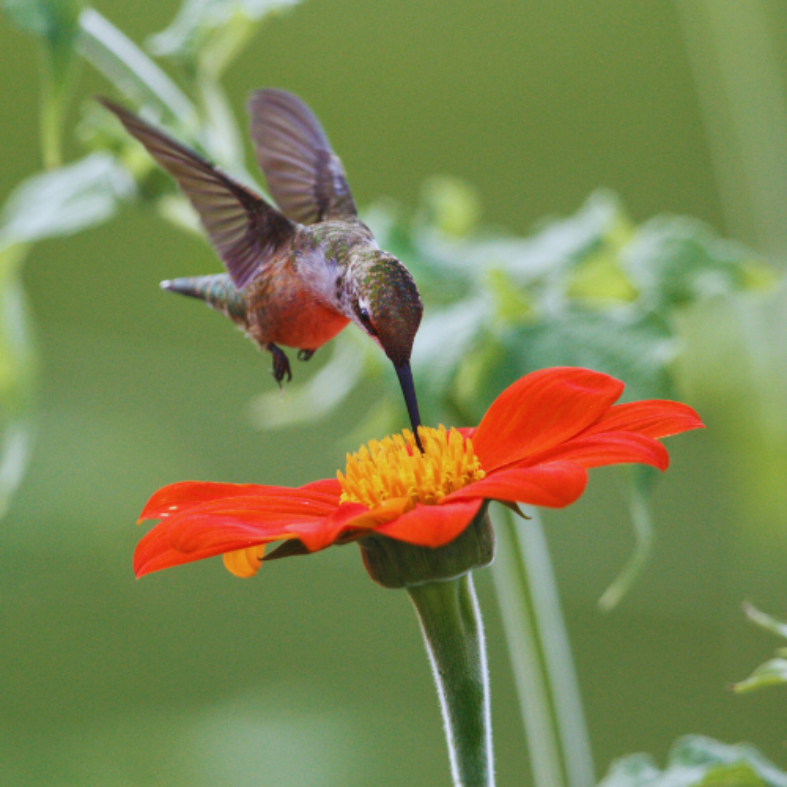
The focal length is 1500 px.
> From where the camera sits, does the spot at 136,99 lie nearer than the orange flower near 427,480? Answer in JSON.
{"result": false}
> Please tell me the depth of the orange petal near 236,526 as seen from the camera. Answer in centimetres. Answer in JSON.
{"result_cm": 17.6}
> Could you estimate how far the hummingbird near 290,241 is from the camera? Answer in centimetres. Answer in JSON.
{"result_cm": 20.3}
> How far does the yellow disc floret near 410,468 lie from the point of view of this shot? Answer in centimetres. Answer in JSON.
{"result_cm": 19.5}
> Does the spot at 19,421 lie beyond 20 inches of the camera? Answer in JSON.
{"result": false}
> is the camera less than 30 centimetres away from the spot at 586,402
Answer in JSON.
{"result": true}
